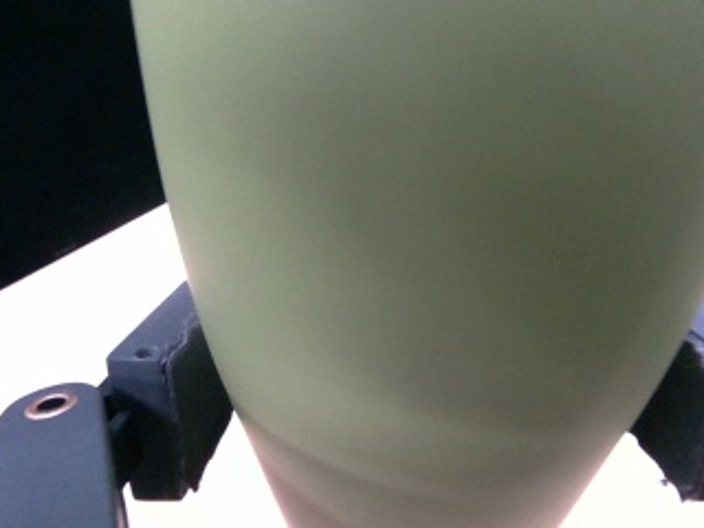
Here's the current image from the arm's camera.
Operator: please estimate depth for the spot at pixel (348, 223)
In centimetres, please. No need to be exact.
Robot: That's 4 centimetres.
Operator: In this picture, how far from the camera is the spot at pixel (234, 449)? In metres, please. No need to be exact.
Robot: The camera is 0.33 metres from the spot at pixel (234, 449).
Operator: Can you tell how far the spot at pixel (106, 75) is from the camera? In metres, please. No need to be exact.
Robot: Looks like 1.07 metres.
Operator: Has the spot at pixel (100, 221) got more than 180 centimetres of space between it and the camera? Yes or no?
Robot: no
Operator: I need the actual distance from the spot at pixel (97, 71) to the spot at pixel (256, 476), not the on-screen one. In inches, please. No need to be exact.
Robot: Around 41 inches.
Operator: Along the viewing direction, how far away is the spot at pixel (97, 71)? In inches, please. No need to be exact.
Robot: Roughly 41 inches from the viewpoint.
